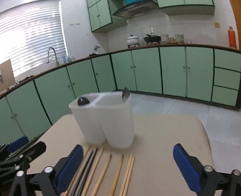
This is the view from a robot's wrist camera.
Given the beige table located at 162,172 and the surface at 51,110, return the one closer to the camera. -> beige table located at 162,172
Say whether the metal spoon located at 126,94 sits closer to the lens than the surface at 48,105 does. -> yes
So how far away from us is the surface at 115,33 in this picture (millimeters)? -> 2349
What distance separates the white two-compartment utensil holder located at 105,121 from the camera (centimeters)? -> 23
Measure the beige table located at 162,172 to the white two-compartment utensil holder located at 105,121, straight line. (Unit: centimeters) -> 15
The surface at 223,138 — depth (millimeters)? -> 671
